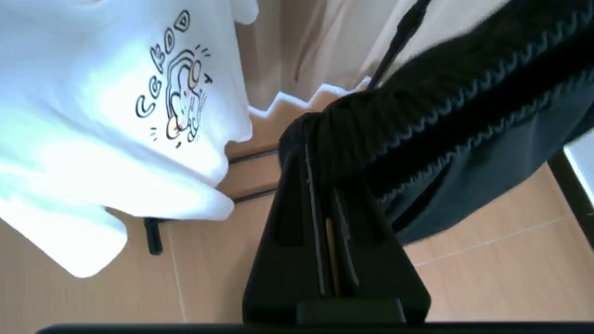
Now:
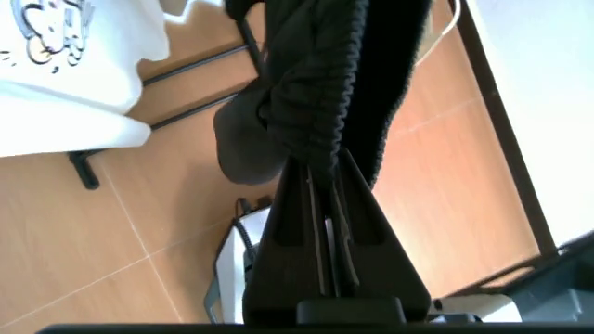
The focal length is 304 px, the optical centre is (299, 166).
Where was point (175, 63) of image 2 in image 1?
[255, 149]
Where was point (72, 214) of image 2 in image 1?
[131, 276]
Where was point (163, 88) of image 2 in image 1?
[244, 169]
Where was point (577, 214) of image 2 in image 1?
out of view
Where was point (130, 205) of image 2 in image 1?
[184, 276]
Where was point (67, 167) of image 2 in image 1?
[140, 230]
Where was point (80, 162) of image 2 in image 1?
[151, 228]
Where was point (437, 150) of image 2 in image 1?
[517, 271]
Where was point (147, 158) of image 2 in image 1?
[211, 232]
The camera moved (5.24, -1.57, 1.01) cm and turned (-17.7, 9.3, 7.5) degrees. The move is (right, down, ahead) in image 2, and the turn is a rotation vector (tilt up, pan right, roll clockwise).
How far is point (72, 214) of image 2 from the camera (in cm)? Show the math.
In image 1: (131, 276)
Lens distortion: too large to triangulate
Depth: about 106.5 cm
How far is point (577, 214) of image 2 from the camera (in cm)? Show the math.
In image 1: out of view, so can't triangulate
Depth: about 129.0 cm
